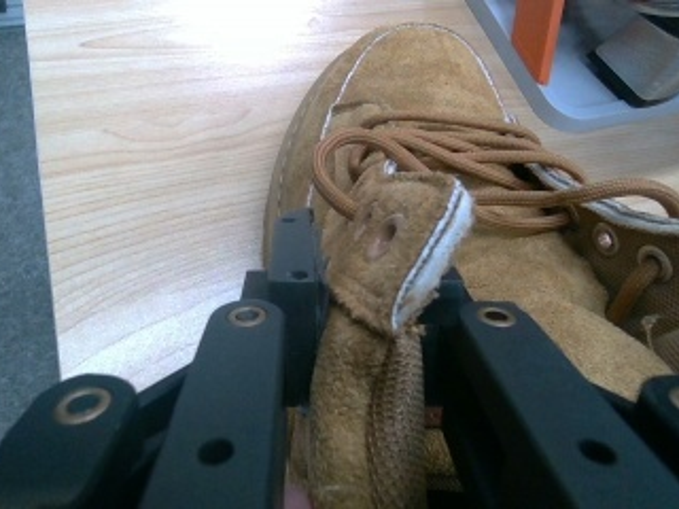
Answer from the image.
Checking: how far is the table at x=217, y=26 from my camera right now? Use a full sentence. The table at x=217, y=26 sits 271 millimetres from the camera.
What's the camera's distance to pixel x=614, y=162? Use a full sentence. The range from the camera to pixel x=614, y=162 is 288 millimetres.
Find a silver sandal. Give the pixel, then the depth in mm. I can't answer that: there isn't a silver sandal in the photo.
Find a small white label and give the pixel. This image doesn't seem to have a small white label in it.
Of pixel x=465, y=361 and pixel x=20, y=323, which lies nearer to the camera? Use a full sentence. Between pixel x=465, y=361 and pixel x=20, y=323, the one closer to the camera is pixel x=465, y=361.
